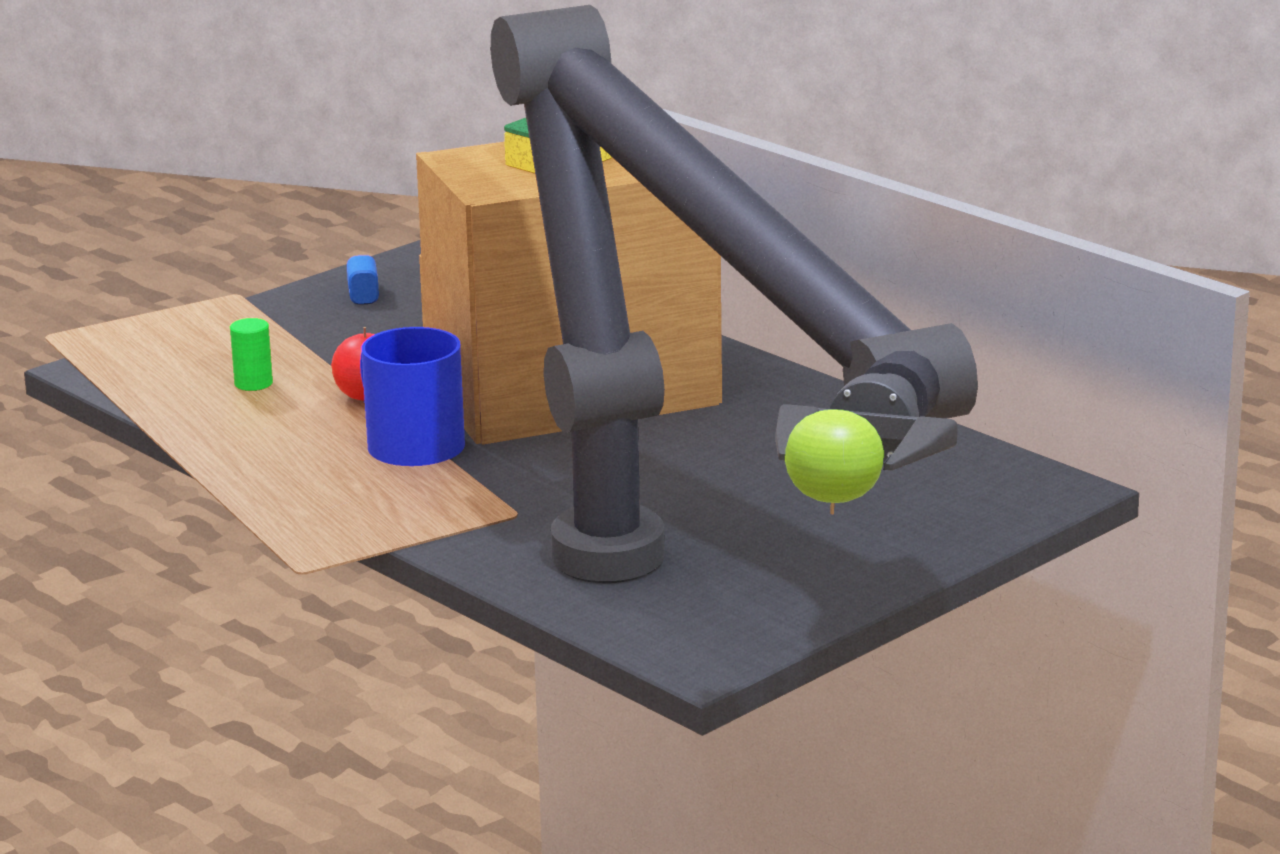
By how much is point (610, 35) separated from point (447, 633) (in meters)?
1.814

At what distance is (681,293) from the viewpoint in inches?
111.02

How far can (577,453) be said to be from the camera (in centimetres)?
252.6

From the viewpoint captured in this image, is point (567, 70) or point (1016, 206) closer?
point (567, 70)

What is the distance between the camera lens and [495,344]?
9.094 feet

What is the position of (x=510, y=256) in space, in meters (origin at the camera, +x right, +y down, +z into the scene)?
(-0.118, -0.155, 2.743)

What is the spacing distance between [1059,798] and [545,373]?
32.90 inches

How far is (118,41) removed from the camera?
6.207m

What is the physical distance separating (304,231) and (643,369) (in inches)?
139.89

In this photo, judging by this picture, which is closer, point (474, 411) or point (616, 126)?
point (616, 126)

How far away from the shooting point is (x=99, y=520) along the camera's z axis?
4785 millimetres

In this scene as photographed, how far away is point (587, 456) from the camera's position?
2.519m

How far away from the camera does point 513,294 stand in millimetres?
2759

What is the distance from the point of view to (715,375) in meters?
2.867

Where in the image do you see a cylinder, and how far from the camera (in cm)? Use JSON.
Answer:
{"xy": [251, 354], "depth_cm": 290.9}

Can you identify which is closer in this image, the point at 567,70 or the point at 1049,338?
the point at 567,70

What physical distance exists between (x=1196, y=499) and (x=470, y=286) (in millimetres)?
699

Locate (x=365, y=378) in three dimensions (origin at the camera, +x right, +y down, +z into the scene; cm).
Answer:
(-25.1, -4.4, 275.5)
